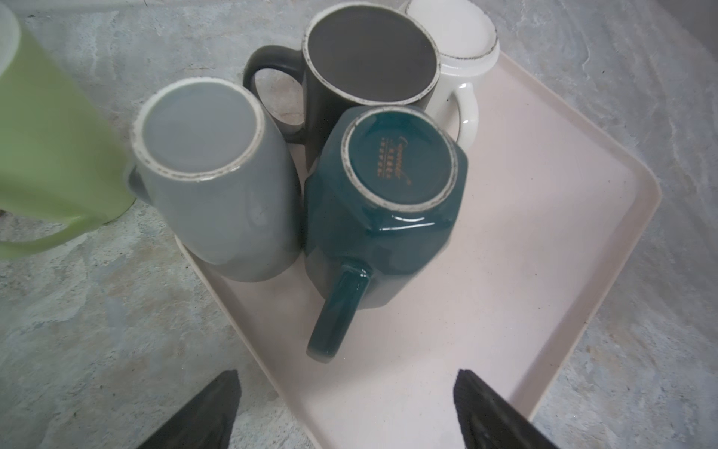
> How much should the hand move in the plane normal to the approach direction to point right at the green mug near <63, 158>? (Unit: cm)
Move the gripper 15.3 cm left and 6.4 cm up.
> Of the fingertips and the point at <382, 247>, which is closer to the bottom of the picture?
The fingertips are closer to the bottom edge than the point at <382, 247>.
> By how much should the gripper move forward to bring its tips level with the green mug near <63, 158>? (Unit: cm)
The green mug near <63, 158> is 8.2 cm ahead.
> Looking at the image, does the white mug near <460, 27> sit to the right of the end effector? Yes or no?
yes
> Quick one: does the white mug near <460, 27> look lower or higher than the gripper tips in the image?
The white mug near <460, 27> is higher in the image.
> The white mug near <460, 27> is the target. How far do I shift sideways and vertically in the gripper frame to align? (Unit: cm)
The in-plane displacement from the gripper axis to the white mug near <460, 27> amounts to 8.5 cm right and 13.5 cm up.
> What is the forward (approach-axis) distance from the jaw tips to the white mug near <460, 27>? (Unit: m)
0.164 m along the approach axis.
